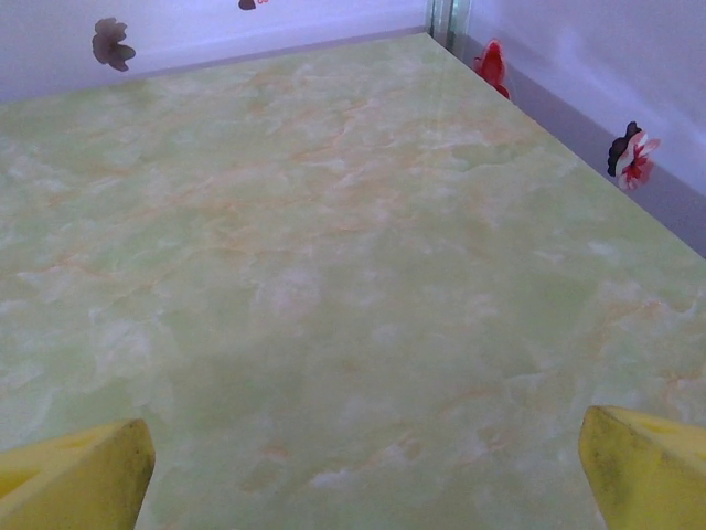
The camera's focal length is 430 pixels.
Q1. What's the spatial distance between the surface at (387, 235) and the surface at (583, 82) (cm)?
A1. about 22.0 cm

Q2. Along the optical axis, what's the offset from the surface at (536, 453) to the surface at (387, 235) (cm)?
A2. about 7.9 cm

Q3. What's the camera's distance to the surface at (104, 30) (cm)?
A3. about 35.3 cm

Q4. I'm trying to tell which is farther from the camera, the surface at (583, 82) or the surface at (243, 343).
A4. the surface at (583, 82)

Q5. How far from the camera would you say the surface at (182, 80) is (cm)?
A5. about 36.9 cm

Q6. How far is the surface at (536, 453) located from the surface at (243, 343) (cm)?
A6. about 12.5 cm

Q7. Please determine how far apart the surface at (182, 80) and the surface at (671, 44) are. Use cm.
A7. about 36.0 cm

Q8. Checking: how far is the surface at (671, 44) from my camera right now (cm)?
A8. about 25.9 cm

